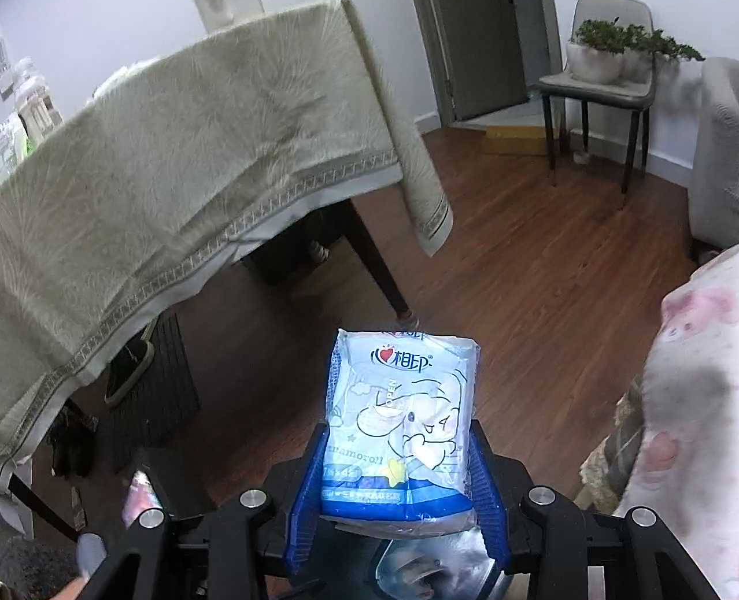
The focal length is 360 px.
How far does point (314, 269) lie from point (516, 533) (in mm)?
1174

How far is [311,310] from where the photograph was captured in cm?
103.8

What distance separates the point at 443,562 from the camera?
44.5 centimetres

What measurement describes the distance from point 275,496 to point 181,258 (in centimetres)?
38.2

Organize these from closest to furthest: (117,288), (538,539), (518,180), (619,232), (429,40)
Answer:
(538,539), (117,288), (619,232), (518,180), (429,40)

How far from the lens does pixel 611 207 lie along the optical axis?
3.407ft

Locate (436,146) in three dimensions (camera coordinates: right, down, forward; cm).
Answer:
(35.7, -87.0, 184.1)

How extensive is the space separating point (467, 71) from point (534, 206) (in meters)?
1.457

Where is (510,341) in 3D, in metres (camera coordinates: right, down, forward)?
(0.322, 0.091, 0.766)

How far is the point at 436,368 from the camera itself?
10.9 centimetres

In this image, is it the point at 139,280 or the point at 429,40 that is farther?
the point at 429,40

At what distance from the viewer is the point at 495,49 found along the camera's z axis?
1964mm

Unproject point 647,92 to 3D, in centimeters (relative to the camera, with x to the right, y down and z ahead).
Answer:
(92.1, -76.0, 78.0)

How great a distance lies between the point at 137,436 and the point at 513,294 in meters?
1.170

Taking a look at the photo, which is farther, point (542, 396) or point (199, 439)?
point (199, 439)

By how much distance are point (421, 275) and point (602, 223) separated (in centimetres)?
65.3

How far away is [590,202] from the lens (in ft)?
3.586

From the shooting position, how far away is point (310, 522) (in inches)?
3.12

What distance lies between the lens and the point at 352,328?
36.82 inches

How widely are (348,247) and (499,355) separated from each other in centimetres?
69.0

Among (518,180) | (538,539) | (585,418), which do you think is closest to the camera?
(538,539)

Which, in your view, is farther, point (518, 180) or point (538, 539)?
point (518, 180)

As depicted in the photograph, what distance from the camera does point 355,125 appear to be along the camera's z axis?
428 mm
